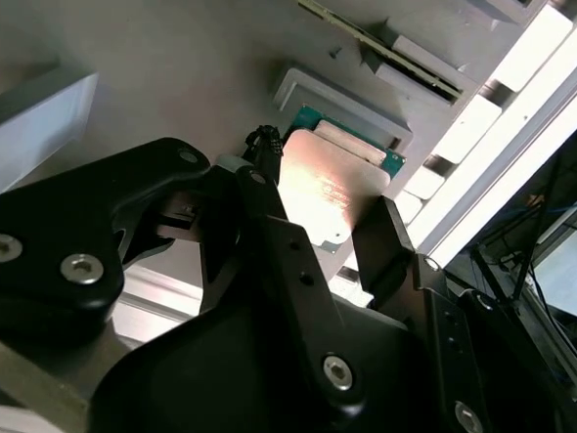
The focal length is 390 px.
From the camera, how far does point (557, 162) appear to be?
104.9 cm

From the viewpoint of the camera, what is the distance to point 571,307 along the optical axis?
1.25 metres

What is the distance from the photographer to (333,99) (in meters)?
0.15

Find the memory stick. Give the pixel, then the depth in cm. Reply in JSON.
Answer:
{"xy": [358, 34], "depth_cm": 12.8}

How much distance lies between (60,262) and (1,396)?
0.076 ft

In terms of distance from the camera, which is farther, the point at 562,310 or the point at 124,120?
the point at 562,310

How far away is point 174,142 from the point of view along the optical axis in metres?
0.11

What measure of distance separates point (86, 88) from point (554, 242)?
1.28 meters

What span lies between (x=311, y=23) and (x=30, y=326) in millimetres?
133

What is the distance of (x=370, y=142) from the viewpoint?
5.68 inches

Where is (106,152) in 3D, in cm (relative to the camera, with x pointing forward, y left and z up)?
(17.7, 8.3, 2.9)

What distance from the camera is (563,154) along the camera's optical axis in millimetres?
1066

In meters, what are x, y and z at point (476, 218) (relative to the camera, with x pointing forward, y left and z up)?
(0.201, -0.099, -0.001)

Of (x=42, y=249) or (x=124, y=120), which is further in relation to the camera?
(x=124, y=120)

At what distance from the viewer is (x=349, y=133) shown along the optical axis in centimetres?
14.1

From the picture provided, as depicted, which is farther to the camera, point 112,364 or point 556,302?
point 556,302

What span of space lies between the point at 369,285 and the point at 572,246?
1248 millimetres

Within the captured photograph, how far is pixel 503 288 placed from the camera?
957 millimetres
